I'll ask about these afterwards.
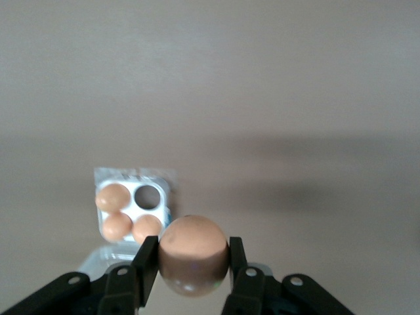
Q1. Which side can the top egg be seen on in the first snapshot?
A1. Left

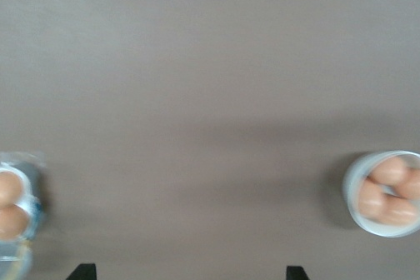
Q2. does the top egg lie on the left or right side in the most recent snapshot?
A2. Right

